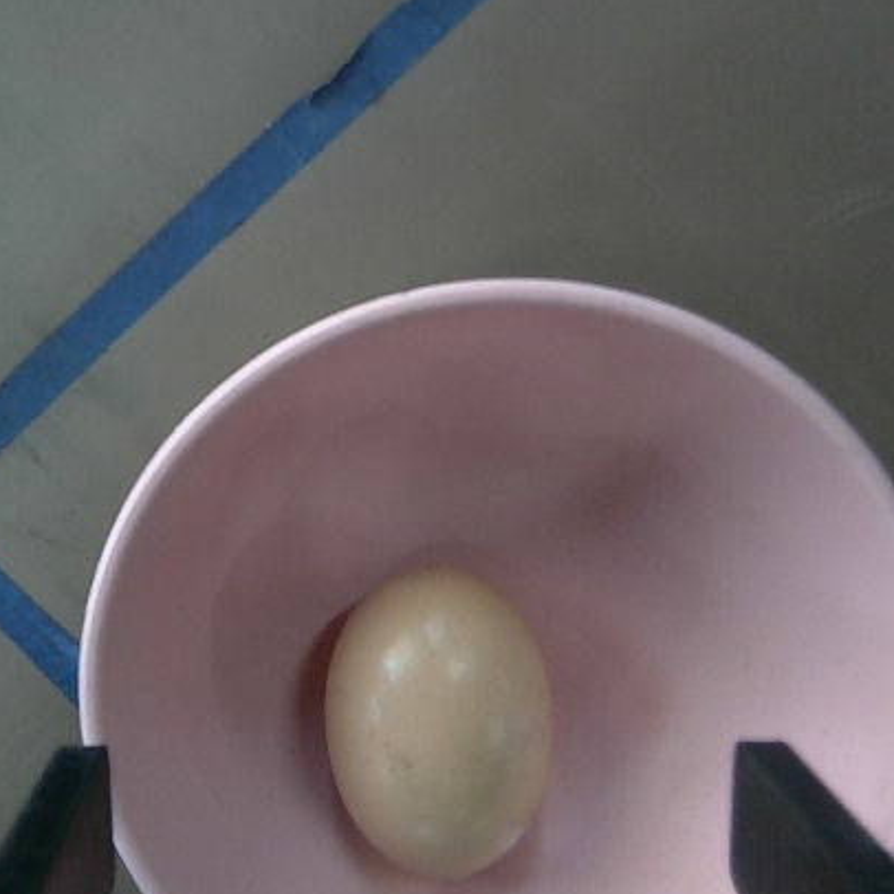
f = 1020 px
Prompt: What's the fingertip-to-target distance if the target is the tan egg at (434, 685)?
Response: Close to 2.2 centimetres.

